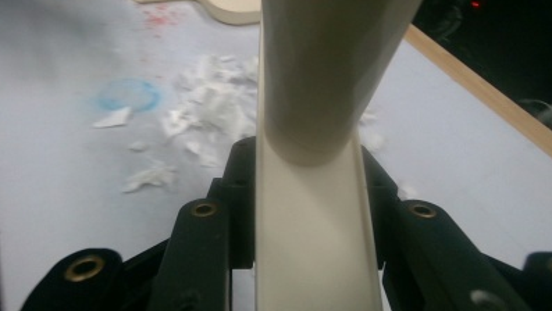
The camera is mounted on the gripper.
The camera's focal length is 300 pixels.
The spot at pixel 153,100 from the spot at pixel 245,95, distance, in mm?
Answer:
approximately 85 millimeters
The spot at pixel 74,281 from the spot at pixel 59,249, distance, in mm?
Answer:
approximately 165 millimeters
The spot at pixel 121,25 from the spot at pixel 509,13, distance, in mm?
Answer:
approximately 1789 millimeters
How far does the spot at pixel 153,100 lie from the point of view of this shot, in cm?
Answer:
approximately 27.3 centimeters
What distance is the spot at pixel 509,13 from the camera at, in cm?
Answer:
approximately 144.8 centimeters
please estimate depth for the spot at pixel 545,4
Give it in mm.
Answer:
approximately 1319 millimeters
